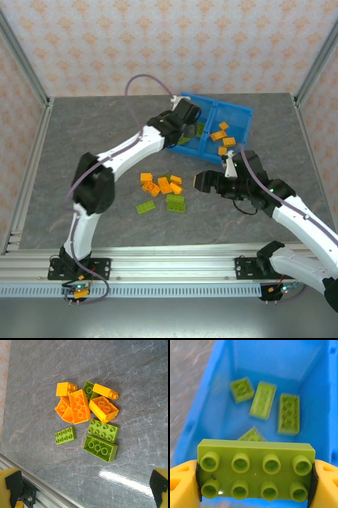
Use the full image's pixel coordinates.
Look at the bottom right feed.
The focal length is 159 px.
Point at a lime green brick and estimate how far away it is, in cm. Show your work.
Position in the image: (256, 469)
Edges: (255, 497), (258, 441)
Apparent span = sqrt((258 - 255)^2 + (497 - 441)^2) = 56 px
Real span ≈ 3.2 cm
Distance from the camera = focal length * real span / apparent span = 159 * 3.2 / 56 = 9.1 cm
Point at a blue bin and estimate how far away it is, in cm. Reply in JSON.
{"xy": [202, 411], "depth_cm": 16.4}
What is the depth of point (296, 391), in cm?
30.0
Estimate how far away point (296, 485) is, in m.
0.082
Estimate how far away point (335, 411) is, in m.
0.168
